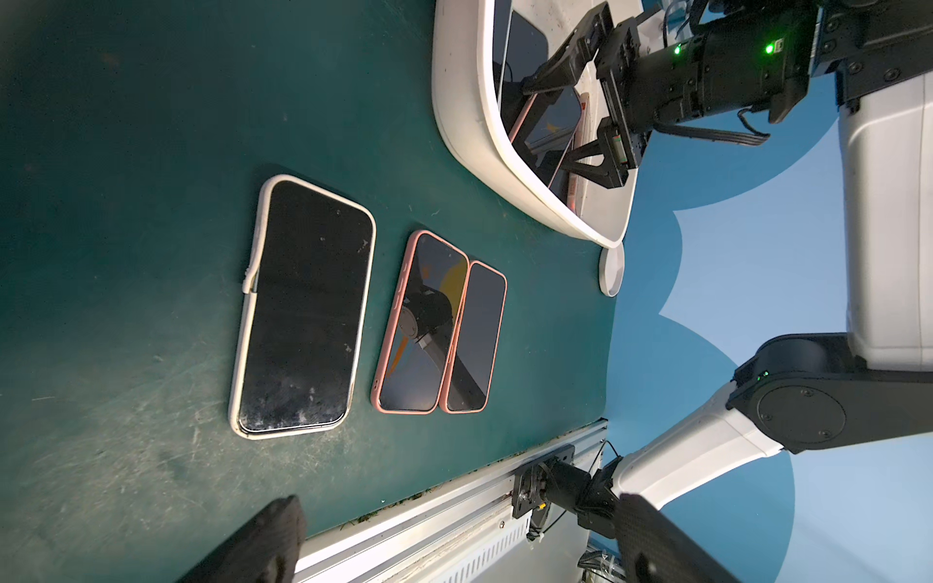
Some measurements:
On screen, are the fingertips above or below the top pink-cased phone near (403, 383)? below
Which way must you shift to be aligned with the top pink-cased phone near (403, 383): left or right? left
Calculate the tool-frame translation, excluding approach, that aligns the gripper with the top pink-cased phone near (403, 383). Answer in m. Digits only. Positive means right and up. -0.050, -0.094
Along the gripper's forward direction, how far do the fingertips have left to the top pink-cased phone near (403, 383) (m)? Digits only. 0.165
